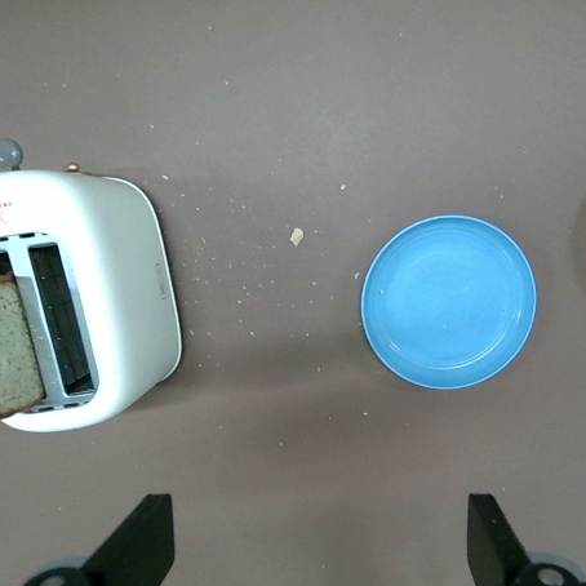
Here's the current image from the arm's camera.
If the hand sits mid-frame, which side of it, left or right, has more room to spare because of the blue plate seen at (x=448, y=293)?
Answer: left
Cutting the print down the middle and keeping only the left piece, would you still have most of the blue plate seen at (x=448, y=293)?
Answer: no
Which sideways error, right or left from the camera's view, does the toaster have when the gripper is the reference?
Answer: left
